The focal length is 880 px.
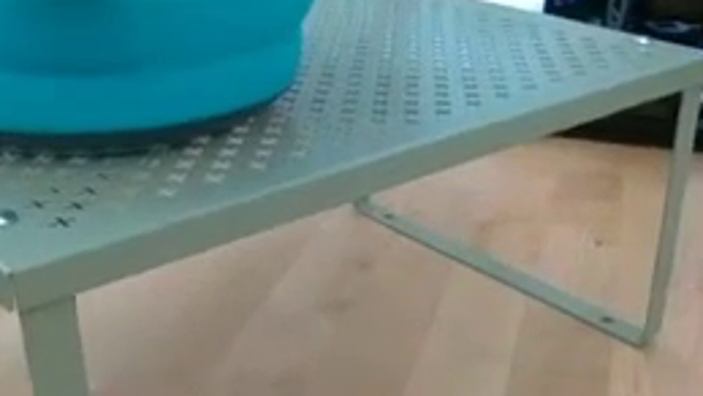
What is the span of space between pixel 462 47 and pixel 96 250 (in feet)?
0.754

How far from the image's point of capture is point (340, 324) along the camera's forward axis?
1.556 ft

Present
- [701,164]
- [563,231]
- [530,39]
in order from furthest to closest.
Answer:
[701,164] → [563,231] → [530,39]

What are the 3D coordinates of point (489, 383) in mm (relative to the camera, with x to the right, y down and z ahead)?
(68, 92, 426)

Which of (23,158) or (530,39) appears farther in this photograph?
(530,39)

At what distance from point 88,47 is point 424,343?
10.63 inches

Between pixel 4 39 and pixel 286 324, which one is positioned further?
pixel 286 324

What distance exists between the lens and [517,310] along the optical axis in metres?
0.490

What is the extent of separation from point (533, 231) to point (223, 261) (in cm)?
20.2

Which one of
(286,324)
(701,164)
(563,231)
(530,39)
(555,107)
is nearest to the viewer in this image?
(555,107)

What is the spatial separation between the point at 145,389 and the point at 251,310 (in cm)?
8.7

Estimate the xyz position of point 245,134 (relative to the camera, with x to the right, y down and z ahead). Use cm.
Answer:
(-3.6, -2.0, 29.6)

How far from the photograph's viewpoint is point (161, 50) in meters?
0.250

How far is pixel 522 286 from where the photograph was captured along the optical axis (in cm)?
51.2

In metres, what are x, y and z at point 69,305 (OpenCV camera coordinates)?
(-0.072, 0.027, 0.220)

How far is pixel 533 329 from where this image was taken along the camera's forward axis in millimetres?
472

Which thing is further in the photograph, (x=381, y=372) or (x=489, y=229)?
(x=489, y=229)

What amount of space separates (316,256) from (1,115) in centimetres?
30.5

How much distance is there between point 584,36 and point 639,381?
16.7cm

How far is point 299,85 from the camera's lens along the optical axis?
0.346 m

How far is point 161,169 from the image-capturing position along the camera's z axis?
267 mm

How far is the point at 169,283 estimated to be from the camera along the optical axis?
1.678 feet

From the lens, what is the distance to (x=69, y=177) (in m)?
0.258
